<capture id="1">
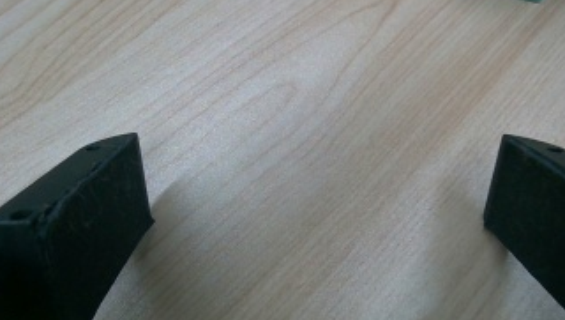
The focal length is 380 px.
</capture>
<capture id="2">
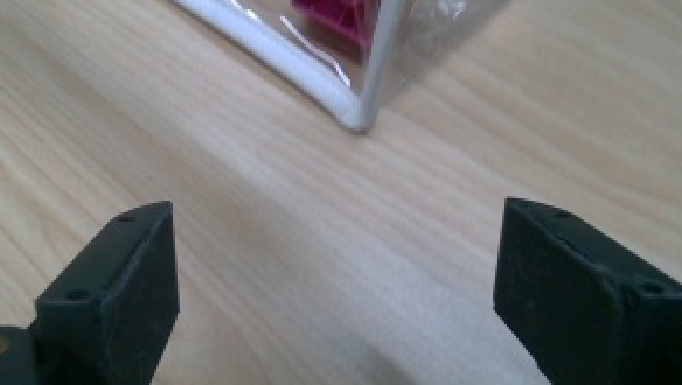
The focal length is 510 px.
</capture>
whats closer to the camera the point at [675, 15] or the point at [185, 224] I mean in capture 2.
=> Of the point at [185, 224] and the point at [675, 15], the one nearer the lens is the point at [185, 224].
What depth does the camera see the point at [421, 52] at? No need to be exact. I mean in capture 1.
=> From the lens, the point at [421, 52] is about 12 cm away.
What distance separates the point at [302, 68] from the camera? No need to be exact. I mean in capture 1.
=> From the look of it, the point at [302, 68] is 12 cm from the camera.
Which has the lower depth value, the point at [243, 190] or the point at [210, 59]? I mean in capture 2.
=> Checking the point at [243, 190] against the point at [210, 59], the one with less depth is the point at [243, 190].
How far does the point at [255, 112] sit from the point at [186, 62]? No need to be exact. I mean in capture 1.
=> As the crow flies, the point at [186, 62] to the point at [255, 112] is 3 cm.
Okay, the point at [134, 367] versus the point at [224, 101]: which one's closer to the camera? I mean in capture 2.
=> Of the two, the point at [134, 367] and the point at [224, 101], the one nearest the camera is the point at [134, 367].
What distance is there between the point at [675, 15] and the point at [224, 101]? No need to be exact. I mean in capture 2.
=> Measured in 3D, the distance from the point at [675, 15] to the point at [224, 101] is 20 cm.
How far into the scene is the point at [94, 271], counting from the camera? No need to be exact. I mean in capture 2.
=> Looking through the camera, the point at [94, 271] is about 7 cm away.
